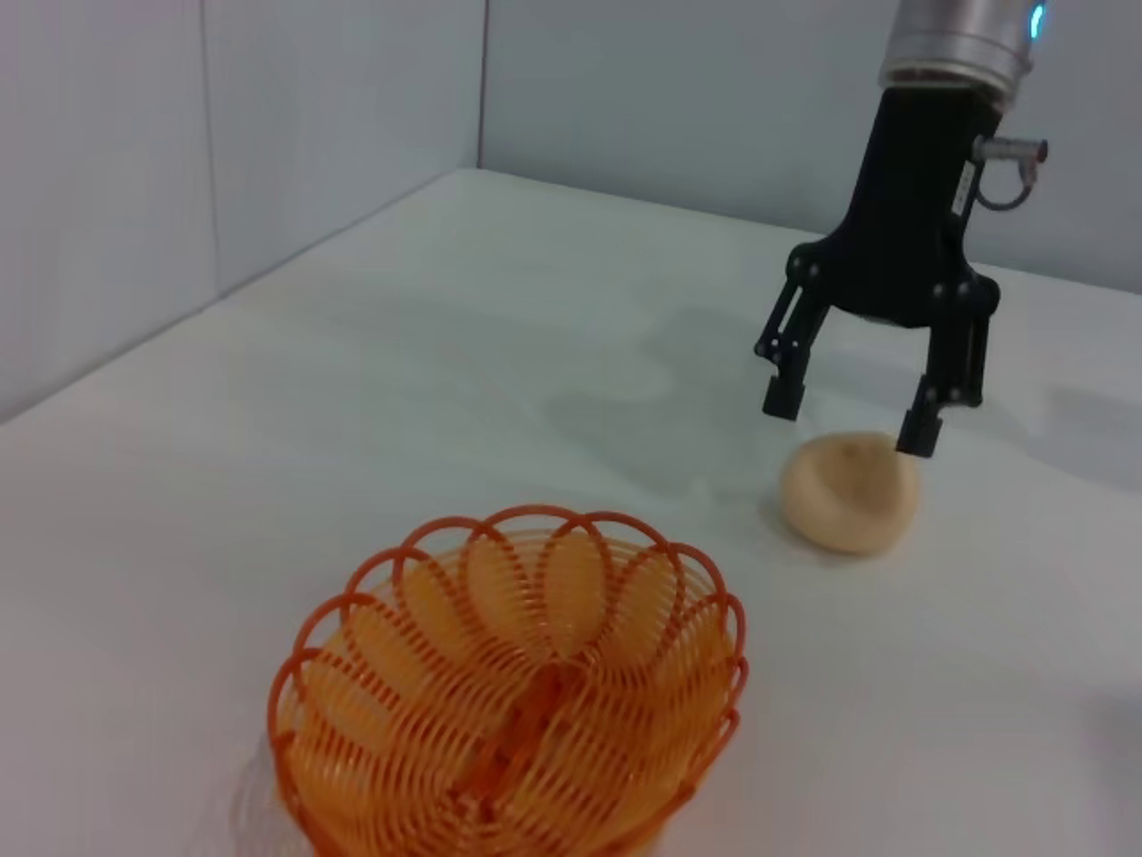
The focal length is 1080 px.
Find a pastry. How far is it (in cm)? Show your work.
Position in the image: (855, 495)
Edge pixels: (778, 495), (918, 495)
Size in pixels = 918 - 778 = 140 px
Actual size ~ 5.9 cm
Distance from the camera = focal length * actual size / size in pixels = 1080 * 5.9 / 140 = 45.5 cm
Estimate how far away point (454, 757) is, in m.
0.344
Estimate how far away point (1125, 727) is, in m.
0.414
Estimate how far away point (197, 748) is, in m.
0.356
